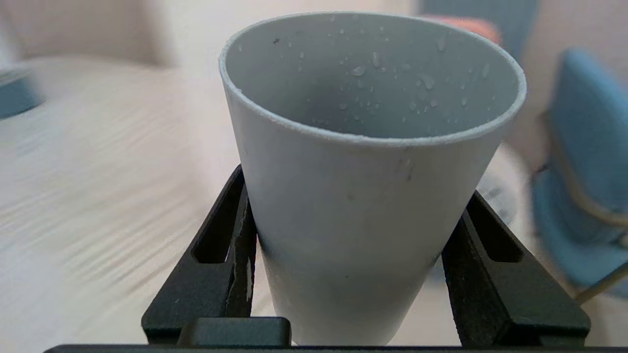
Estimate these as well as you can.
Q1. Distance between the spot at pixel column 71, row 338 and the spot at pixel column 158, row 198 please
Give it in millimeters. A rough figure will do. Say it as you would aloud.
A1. one hundred eighty-one millimetres

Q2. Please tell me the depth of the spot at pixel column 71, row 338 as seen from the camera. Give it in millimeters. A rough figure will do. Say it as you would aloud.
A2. two hundred forty-six millimetres

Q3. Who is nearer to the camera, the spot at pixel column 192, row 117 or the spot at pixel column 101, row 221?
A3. the spot at pixel column 101, row 221

